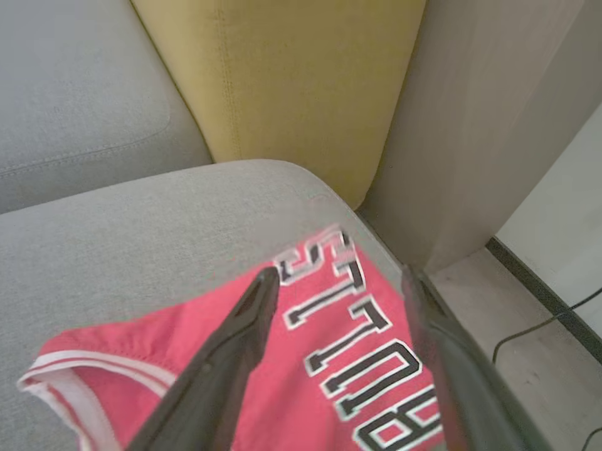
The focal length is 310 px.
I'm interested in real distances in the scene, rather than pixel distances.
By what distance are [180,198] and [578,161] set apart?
694mm

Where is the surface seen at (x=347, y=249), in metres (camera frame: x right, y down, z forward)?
(0.042, 0.022, 0.273)

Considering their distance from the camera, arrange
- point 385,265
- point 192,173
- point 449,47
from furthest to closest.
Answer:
point 449,47
point 192,173
point 385,265

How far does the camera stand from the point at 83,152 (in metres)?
0.424

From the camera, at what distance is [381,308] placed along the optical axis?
227 millimetres

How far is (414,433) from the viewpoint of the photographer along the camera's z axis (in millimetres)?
172

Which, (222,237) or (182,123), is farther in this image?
(182,123)

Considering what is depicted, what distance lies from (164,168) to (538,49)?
1.649ft

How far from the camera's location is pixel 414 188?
602 millimetres

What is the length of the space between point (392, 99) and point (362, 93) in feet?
0.222

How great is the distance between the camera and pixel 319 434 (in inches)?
6.57

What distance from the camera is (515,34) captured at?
1.170 feet

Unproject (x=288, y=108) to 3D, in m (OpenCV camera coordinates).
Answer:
(-0.015, -0.156, 0.430)

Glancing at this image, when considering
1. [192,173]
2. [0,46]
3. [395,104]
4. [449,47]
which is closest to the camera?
[192,173]

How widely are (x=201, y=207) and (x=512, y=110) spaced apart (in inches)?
16.09

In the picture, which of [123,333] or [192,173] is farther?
[192,173]

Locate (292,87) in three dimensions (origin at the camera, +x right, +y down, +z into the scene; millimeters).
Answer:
(-10, -175, 409)

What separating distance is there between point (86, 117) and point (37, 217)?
20.7cm

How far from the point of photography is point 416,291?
8.7cm

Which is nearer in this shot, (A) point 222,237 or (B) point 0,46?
(A) point 222,237

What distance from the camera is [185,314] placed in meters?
0.230

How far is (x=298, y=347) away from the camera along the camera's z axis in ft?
0.663

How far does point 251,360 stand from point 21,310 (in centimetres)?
24.3
